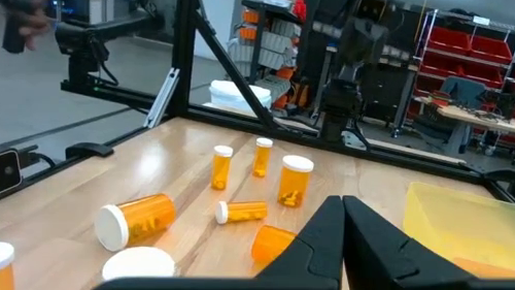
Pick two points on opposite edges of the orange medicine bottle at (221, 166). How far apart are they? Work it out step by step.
Physical size ≈ 6.6 cm
Edges: (219, 189), (224, 145)
Size in the image = √((224 - 219)² + (189 - 145)²) = 44 px
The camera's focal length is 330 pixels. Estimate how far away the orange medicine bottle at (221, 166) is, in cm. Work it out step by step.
Depth = focal length × physical size / size in the image = 330 × 6.6 / 44 = 49.5 cm
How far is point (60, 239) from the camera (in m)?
0.325
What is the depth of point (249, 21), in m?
2.701
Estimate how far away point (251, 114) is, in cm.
87.0
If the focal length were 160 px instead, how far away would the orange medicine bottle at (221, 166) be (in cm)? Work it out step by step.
Depth = focal length × physical size / size in the image = 160 × 6.6 / 44 = 24.0 cm
